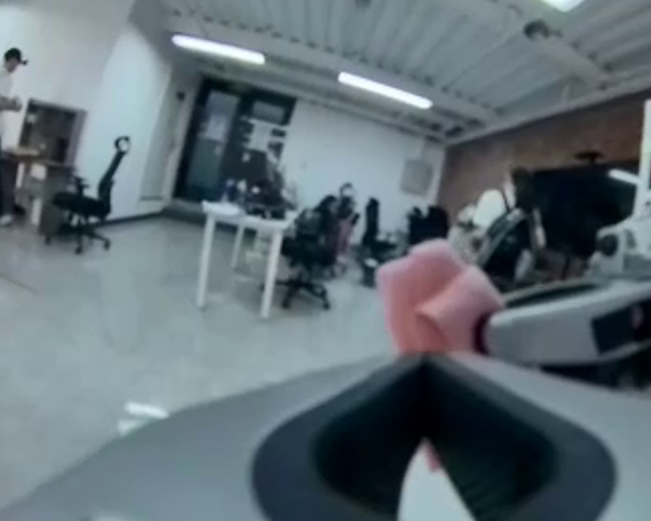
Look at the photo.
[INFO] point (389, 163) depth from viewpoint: 5.05 meters
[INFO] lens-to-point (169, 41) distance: 3.62 meters
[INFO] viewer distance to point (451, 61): 2.78 meters
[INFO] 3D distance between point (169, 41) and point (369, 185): 3.85 meters
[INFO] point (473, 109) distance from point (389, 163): 1.81 meters
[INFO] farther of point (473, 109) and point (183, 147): point (183, 147)
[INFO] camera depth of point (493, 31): 1.97 meters
